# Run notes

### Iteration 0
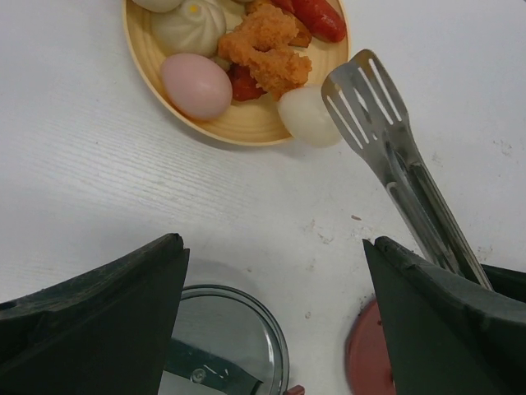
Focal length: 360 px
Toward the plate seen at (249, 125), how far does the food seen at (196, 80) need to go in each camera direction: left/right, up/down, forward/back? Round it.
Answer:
right by 4 centimetres, down by 2 centimetres and forward by 5 centimetres

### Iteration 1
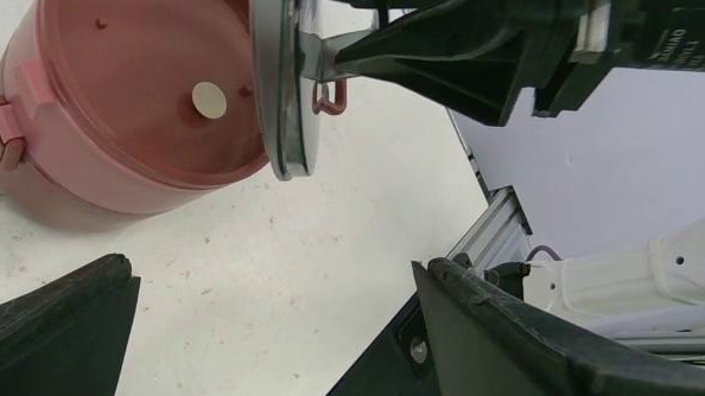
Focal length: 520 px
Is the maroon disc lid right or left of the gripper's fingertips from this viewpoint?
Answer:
left
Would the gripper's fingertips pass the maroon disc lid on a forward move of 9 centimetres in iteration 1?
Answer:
no
